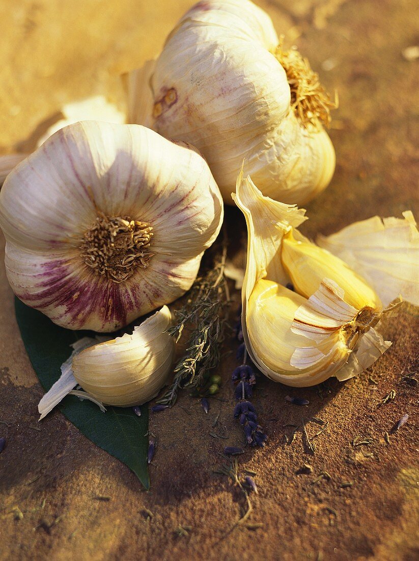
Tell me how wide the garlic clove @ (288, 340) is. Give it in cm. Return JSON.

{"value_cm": 1.8}

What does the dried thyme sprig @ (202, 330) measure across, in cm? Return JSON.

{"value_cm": 1.2}

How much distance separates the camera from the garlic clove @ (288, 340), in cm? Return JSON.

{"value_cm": 15.6}

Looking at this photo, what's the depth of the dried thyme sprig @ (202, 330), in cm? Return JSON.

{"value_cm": 16.3}

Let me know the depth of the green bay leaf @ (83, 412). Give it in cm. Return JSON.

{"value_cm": 16.1}

